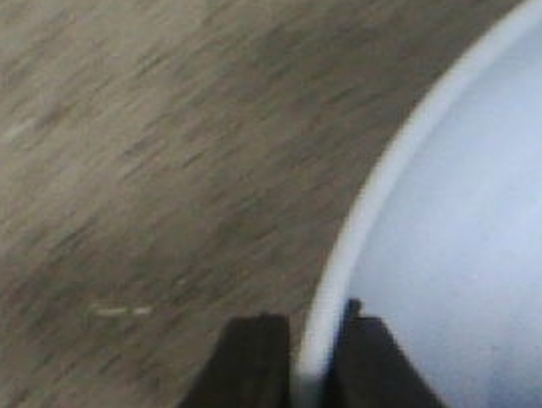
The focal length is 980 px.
Point (25,332) appears at a camera distance of 8.5 inches.
Between point (412,326) and point (400,5), the one lying at greater depth is point (400,5).
Seen from the camera, of point (462,65) and point (233,232) the further one is point (233,232).
The distance from point (400,5) to point (412,326) is 4.0 inches.
In this image, the depth of point (195,208) is roughly 8.6 inches.
In camera coordinates, point (265,197) has a depth of 8.7 inches.
In the real scene, point (265,197) and point (25,332) are separated by 2.3 inches, point to point.
Taking depth into account, point (462,65) and point (233,232) are 4.2 inches apart.
